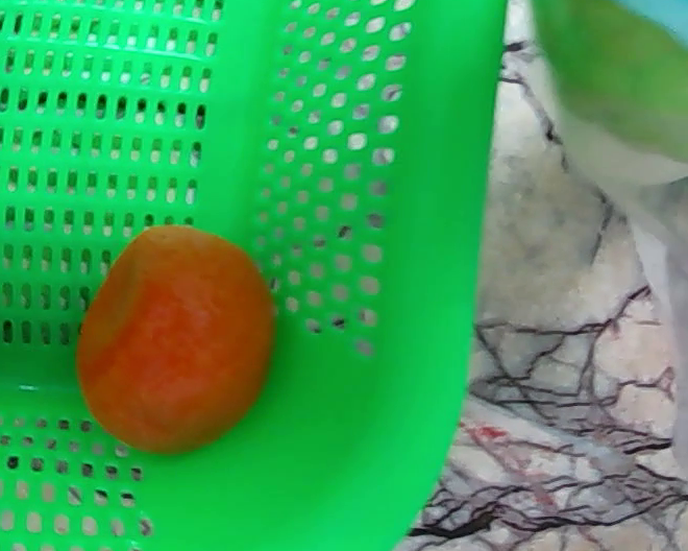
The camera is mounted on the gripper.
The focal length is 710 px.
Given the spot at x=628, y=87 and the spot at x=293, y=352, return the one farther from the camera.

The spot at x=293, y=352.

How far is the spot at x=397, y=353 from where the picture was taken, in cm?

~15.3 cm.

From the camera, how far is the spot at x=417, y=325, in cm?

~15.1 cm.

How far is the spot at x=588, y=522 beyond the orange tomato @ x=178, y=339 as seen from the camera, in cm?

~13.2 cm.

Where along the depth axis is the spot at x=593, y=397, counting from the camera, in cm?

~28.9 cm.

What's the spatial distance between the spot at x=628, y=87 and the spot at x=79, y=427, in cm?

~17.0 cm.

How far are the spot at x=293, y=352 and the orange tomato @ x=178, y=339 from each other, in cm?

~3.4 cm.

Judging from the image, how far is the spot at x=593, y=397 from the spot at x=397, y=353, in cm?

~17.0 cm.

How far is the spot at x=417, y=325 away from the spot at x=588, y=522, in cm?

~20.3 cm.

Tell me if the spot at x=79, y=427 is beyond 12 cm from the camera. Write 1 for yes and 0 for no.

1

